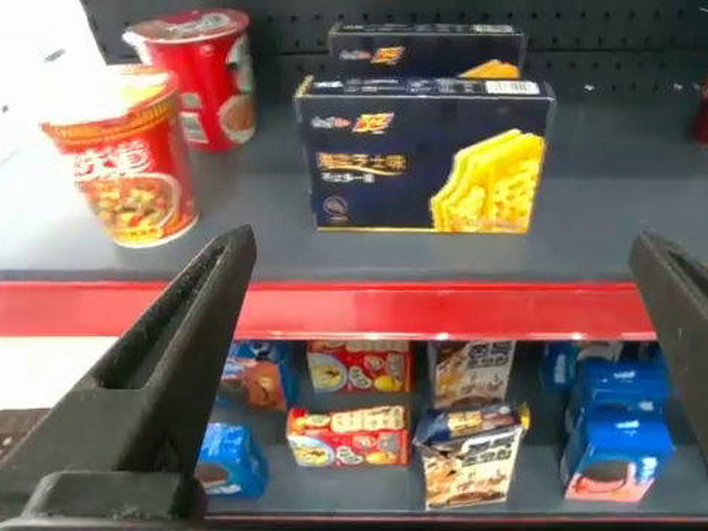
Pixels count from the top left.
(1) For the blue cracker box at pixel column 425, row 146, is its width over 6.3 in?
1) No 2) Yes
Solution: 1) No
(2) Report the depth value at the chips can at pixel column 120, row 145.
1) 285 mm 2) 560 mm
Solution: 1) 285 mm
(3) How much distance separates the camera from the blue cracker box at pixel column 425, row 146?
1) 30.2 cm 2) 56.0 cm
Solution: 1) 30.2 cm
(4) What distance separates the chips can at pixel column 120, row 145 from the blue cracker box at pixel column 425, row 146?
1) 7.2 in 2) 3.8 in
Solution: 1) 7.2 in
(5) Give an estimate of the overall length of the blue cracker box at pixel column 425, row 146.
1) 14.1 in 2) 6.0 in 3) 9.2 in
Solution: 2) 6.0 in
